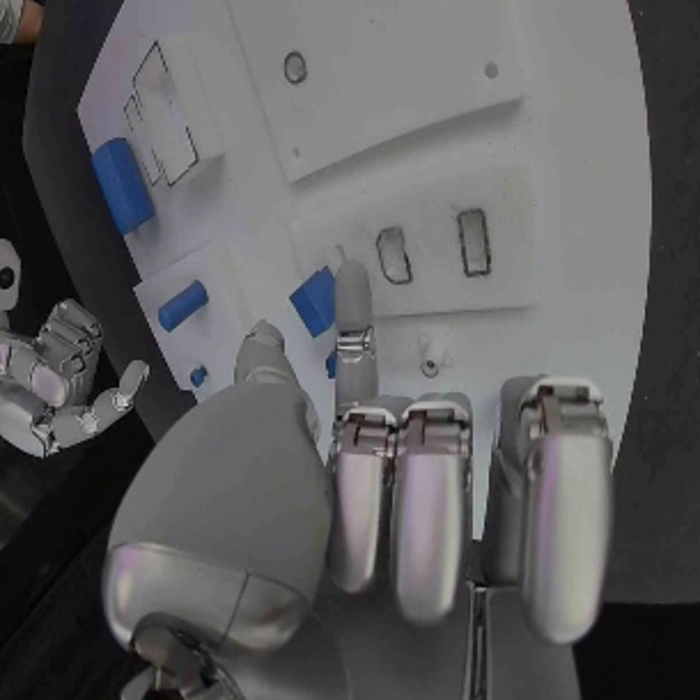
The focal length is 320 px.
**Which one is closer up, the surface at [246, 269] or the surface at [223, 115]?**
the surface at [223, 115]

**Which one is closer up, the surface at [249, 239] or the surface at [276, 47]?**
the surface at [276, 47]

**Which one is closer up, the surface at [529, 345] or the surface at [487, 210]?**
the surface at [487, 210]

**At what distance from the camera does the surface at [219, 97] appear?**
133 mm

